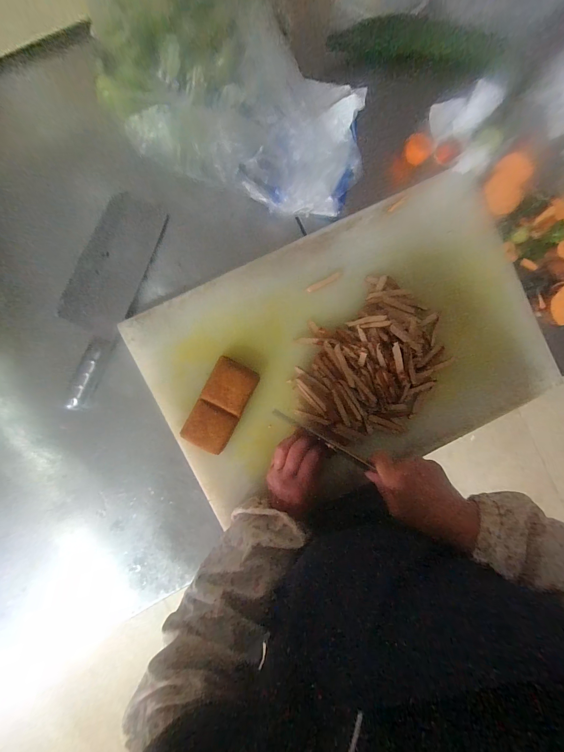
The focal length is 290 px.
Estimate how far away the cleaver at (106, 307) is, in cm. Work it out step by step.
Edges: (155, 205), (66, 408)
Real size ≈ 31.9 cm
Size in pixels = √((155 − 66)² + (408 − 205)²) = 222 px
Distance from the camera = focal length × real size ÷ size in pixels = 290 × 31.9 ÷ 222 = 41.7 cm
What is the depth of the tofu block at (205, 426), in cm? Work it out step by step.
Edges: (188, 416), (230, 439)
Real size ≈ 6.7 cm
Size in pixels = √((230 − 188)² + (439 − 416)²) = 48 px
Distance from the camera = focal length × real size ÷ size in pixels = 290 × 6.7 ÷ 48 = 40.5 cm
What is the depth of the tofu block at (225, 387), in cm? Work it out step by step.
Edges: (241, 364), (218, 408)
Real size ≈ 7.1 cm
Size in pixels = √((241 − 218)² + (408 − 364)²) = 50 px
Distance from the camera = focal length × real size ÷ size in pixels = 290 × 7.1 ÷ 50 = 41.2 cm
